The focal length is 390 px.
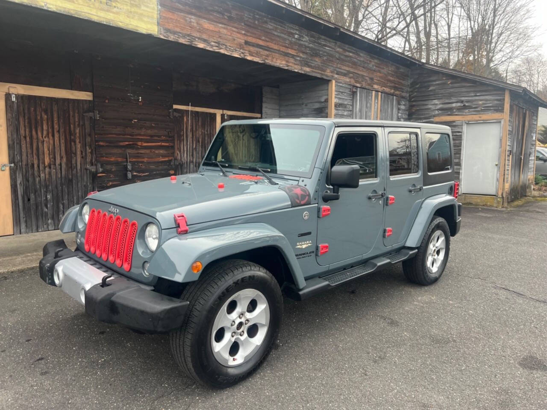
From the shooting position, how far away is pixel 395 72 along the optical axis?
37.9 ft

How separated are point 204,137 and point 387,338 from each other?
21.9 feet

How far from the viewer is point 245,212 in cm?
287

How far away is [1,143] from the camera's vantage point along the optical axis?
6.22 meters

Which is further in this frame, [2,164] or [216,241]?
[2,164]

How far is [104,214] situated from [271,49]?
222 inches

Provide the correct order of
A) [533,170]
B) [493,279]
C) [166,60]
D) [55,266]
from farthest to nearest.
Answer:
[533,170] → [166,60] → [493,279] → [55,266]

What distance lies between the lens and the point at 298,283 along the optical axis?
3.07 m

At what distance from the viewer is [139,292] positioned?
2443mm

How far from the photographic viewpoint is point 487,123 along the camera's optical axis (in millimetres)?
11367

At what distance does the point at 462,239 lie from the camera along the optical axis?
7.36m

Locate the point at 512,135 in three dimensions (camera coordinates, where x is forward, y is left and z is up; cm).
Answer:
(1166, -710, 206)

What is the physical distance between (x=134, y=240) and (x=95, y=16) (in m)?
3.62

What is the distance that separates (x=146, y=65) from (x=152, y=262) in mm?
6367

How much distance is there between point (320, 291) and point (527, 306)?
102 inches

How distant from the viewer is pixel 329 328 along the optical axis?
3619 millimetres

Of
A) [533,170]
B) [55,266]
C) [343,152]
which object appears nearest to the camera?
[55,266]

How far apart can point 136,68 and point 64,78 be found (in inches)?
52.8

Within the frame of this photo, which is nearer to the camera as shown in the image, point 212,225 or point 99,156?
point 212,225

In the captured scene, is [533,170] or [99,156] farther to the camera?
[533,170]

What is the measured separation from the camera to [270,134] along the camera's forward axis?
12.4 feet

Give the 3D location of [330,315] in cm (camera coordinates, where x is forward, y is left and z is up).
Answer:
(389, -57, -110)

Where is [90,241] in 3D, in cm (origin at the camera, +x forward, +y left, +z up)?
(309, 144, -29)
